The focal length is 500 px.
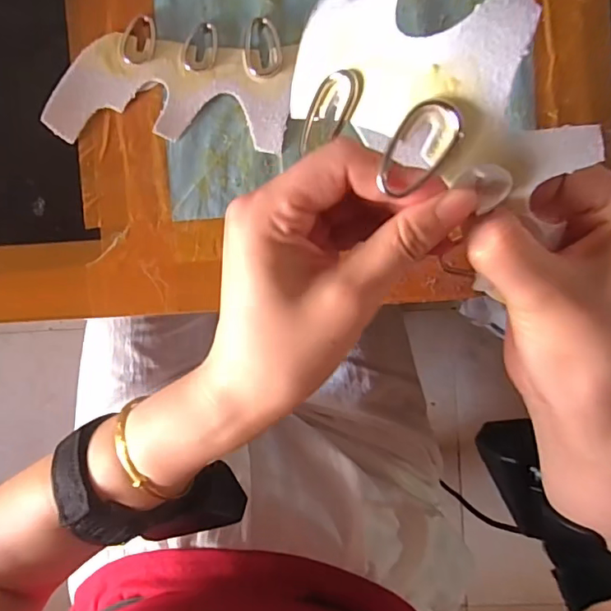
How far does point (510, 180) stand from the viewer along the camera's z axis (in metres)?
0.197

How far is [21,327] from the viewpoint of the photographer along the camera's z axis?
95.9 centimetres

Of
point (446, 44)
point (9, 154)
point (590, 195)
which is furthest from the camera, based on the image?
point (9, 154)

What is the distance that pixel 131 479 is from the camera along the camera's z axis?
22.2 centimetres

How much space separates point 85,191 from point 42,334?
813 millimetres

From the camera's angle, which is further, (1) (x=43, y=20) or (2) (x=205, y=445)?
(1) (x=43, y=20)

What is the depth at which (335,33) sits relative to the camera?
0.201 meters

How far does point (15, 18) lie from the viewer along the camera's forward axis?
27.7 centimetres

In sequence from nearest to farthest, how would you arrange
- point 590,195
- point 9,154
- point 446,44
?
point 446,44, point 590,195, point 9,154

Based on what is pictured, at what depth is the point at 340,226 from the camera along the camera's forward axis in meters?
0.222

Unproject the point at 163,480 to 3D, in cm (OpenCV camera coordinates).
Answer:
(-6.7, 8.2, 22.4)

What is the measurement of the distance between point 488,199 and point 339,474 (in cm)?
26.9

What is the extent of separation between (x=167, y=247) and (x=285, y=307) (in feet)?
0.405

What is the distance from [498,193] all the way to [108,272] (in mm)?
201

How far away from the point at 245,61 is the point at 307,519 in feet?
1.022

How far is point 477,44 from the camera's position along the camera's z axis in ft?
0.570

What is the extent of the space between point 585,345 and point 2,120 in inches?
12.16

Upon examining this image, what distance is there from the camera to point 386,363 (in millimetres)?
482

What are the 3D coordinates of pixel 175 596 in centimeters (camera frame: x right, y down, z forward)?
(-9.0, 20.0, 32.6)

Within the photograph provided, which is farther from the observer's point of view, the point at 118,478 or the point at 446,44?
the point at 118,478

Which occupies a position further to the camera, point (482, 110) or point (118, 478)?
point (118, 478)

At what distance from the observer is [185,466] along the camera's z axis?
0.218 metres

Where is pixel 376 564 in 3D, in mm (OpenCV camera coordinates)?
(51, 196, 380)
